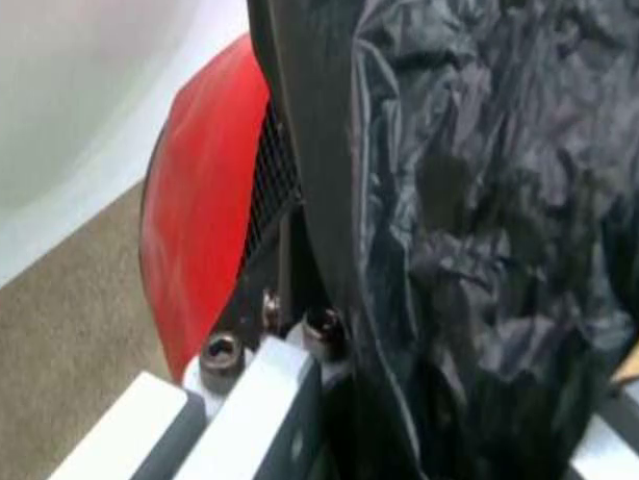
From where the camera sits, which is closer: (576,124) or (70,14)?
(576,124)

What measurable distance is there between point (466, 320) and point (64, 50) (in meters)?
0.301

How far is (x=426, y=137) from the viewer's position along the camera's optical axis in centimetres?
7.9

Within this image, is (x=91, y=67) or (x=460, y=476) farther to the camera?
(x=91, y=67)

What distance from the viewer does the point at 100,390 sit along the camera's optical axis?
513mm

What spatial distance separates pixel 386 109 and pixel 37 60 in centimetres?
27.8

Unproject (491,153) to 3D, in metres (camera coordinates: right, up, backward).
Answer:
(0.026, 0.010, -0.076)

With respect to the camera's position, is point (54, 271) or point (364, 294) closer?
point (364, 294)

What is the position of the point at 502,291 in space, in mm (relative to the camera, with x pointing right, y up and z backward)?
(27, -5, -76)

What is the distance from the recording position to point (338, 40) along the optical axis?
3.29 inches

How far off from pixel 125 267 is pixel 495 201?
1.819 ft

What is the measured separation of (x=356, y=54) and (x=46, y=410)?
50.1cm

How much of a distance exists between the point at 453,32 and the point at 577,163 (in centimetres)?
2.3

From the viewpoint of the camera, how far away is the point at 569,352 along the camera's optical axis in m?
0.073

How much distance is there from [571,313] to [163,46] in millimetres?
398

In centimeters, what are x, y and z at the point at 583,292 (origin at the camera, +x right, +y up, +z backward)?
(3.7, -0.5, -7.3)

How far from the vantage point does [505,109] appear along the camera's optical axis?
0.250 ft

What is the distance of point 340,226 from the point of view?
0.279ft

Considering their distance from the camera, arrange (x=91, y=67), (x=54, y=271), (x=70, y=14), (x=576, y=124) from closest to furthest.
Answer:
1. (x=576, y=124)
2. (x=70, y=14)
3. (x=91, y=67)
4. (x=54, y=271)

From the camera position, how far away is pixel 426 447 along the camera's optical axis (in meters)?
0.080

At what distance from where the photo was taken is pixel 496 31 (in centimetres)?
7.7

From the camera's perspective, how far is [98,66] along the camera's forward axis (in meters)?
0.348

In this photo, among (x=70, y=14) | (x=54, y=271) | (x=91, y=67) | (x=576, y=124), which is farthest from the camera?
(x=54, y=271)
